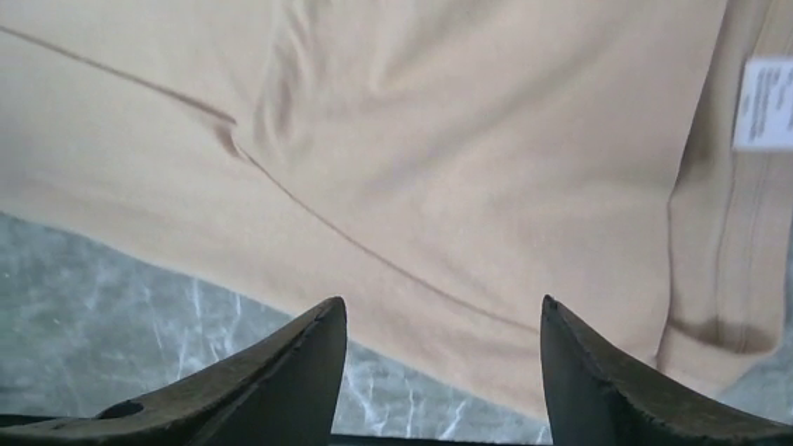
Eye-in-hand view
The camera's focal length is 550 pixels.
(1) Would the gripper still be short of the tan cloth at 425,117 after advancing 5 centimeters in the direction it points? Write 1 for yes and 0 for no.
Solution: 1
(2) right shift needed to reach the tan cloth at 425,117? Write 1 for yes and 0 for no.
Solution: 0
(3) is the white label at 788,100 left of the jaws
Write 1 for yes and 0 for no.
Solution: 0
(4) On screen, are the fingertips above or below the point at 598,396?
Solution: Above.
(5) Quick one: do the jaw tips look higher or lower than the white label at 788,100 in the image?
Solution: Lower.
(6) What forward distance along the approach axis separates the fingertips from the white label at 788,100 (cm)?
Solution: 8.4 centimeters.
